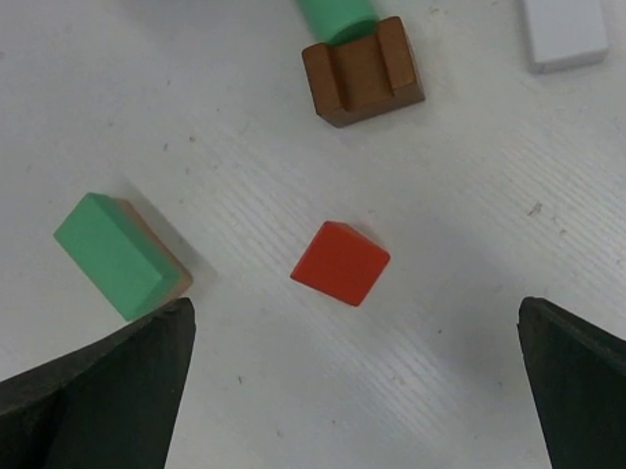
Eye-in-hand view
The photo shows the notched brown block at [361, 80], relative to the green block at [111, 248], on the right.
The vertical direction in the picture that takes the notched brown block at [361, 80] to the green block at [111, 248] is down.
